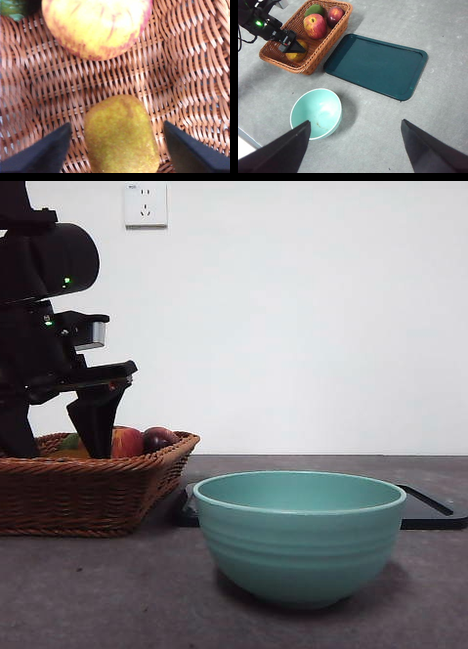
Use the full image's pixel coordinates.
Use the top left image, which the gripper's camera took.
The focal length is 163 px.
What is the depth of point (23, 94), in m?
0.138
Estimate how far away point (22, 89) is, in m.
0.138
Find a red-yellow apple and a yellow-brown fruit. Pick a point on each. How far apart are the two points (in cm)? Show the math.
Red-yellow apple: pixel (97, 25), depth ≈ 8.8 cm
Yellow-brown fruit: pixel (121, 133), depth ≈ 10.6 cm
Difference in the image plane ≈ 6.4 cm
Depth difference = 10.6 - 8.8 = 1.8 cm
Total distance = √(difference in the image plane² + depth difference²) = √(6.4² + 1.8²) = 6.6 cm
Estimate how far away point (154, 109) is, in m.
0.160
